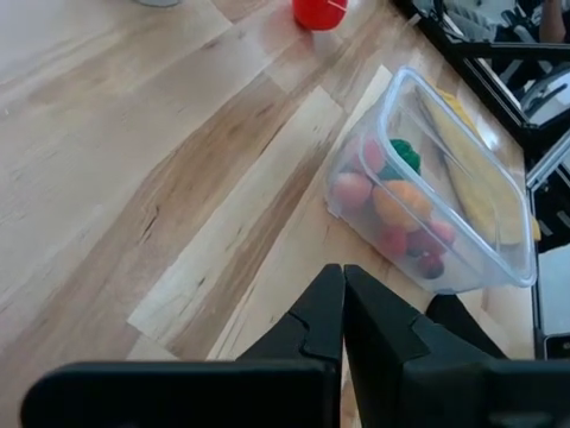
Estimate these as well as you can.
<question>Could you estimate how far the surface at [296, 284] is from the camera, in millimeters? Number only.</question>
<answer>257</answer>
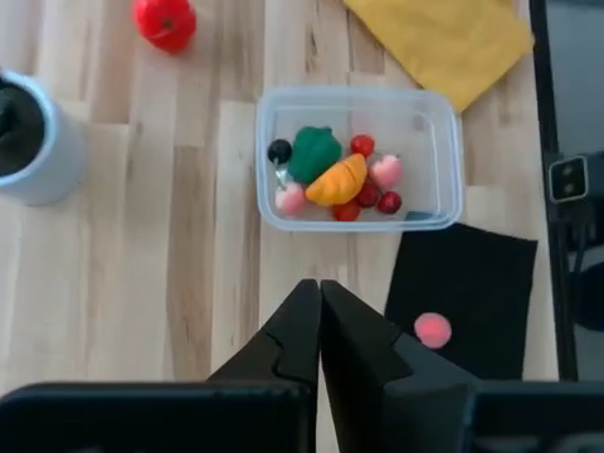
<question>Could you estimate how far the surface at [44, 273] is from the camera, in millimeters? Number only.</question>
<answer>361</answer>
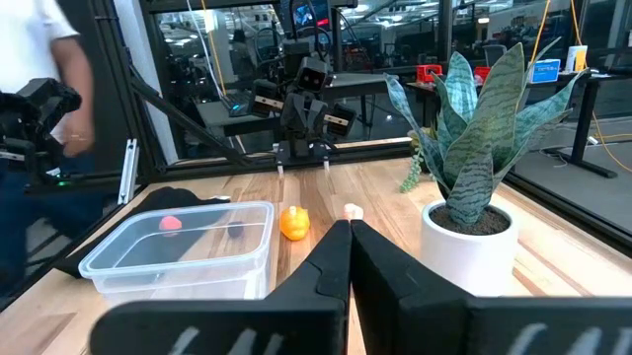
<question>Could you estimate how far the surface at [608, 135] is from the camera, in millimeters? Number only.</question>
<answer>3480</answer>
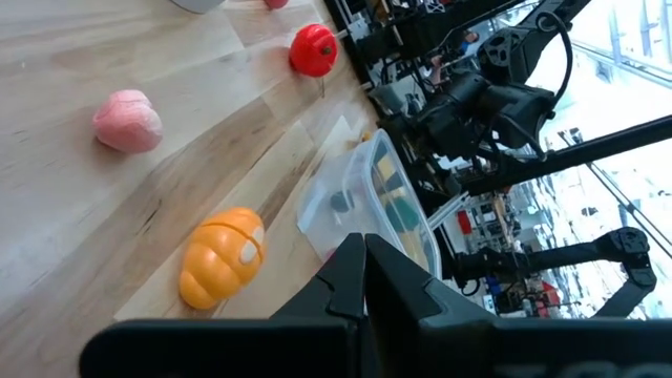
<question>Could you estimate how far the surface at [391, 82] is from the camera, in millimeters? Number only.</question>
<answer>694</answer>
